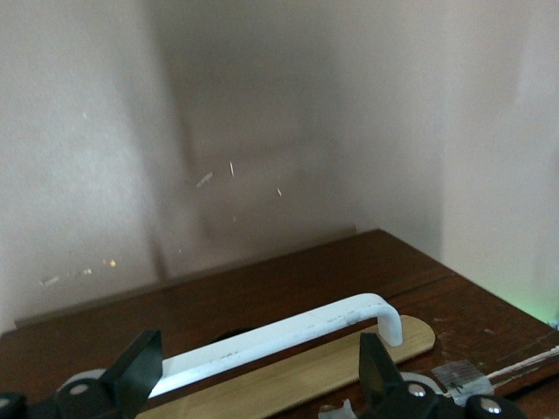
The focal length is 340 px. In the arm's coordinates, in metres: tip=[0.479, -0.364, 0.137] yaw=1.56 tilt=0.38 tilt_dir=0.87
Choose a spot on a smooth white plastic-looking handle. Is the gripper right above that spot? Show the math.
Smooth white plastic-looking handle: at (288, 336)
Going straight down, the gripper lands at: (260, 341)
Gap right in the image ~ 0.012 m
Gap up in the image ~ 0.004 m
Image right, in the arm's axes = (cos(yaw), sin(yaw)) = (cos(1.56), sin(1.56)) = (0.011, 1.000)
Image up, in the arm's axes = (-sin(yaw), cos(yaw)) = (-1.000, 0.011)
Move = gap right * image right + gap up * image up = 0.012 * (0.011, 1.000) + 0.004 * (-1.000, 0.011) = (-0.004, 0.012) m
Target = tip + move = (0.479, -0.364) + (-0.004, 0.012) = (0.475, -0.352) m
Distance to move = sqrt((-0.004)**2 + 0.012**2) = 0.013 m
Lined up (within 0.02 m)? 0.013 < 0.02, so yes
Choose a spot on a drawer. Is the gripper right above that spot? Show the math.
Drawer: at (288, 380)
Going straight down, the gripper lands at: (260, 341)
Gap right in the image ~ 0.015 m
Gap up in the image ~ -0.031 m
Image right, in the arm's axes = (cos(yaw), sin(yaw)) = (cos(1.56), sin(1.56)) = (0.011, 1.000)
Image up, in the arm's axes = (-sin(yaw), cos(yaw)) = (-1.000, 0.011)
Move = gap right * image right + gap up * image up = 0.015 * (0.011, 1.000) + (-0.031) * (-1.000, 0.011) = (0.031, 0.015) m
Target = tip + move = (0.479, -0.364) + (0.031, 0.015) = (0.510, -0.349) m
Distance to move = sqrt(0.031**2 + 0.015**2) = 0.034 m
Lined up (within 0.02 m)? 0.034 >= 0.02, so no
